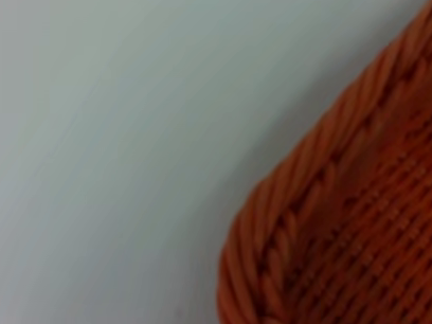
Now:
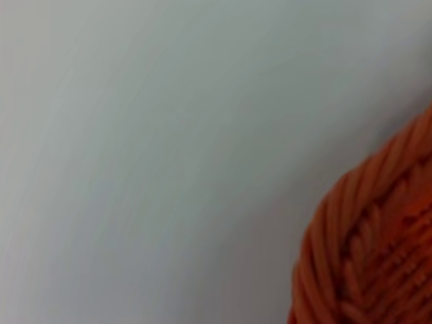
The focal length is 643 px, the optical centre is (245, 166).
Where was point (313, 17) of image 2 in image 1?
[378, 18]
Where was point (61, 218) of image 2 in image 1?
[110, 153]
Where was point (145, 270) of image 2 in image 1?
[181, 220]
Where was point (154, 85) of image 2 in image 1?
[218, 47]
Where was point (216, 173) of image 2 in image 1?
[263, 143]
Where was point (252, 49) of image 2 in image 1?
[316, 34]
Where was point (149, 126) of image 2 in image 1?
[208, 85]
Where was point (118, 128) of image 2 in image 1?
[178, 80]
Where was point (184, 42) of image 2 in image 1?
[254, 14]
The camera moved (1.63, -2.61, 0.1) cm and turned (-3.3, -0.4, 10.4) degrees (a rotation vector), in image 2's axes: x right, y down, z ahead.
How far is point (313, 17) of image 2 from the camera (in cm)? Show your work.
In image 1: (378, 18)
Lens distortion: small
Corrected for the turn = (378, 18) rotated by (3.3, 0.4, -10.4) degrees = (352, -44)
Shift in y = -44 − 17 = -61 px
Pixels from centre = -44 − 166 = -210 px
Depth = (focal length × move down − pixels from centre × move ahead) ÷ shift = (643 × (-2.61) − (-210) × 0.1) ÷ (-61) = (-1678.23 − (-21)) ÷ (-61) = -1657.23 ÷ (-61) = 27.2 cm
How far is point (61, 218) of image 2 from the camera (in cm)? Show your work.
In image 1: (110, 153)
Lens distortion: small
Corrected for the turn = (110, 153) rotated by (3.3, 0.4, -10.4) degrees = (111, 140)
Shift in y = 140 − 218 = -78 px
Pixels from centre = 140 − 166 = -26 px
Depth = (focal length × move down − pixels from centre × move ahead) ÷ shift = (643 × (-2.61) − (-26) × 0.1) ÷ (-78) = (-1678.23 − (-2.6)) ÷ (-78) = -1675.63 ÷ (-78) = 21.5 cm
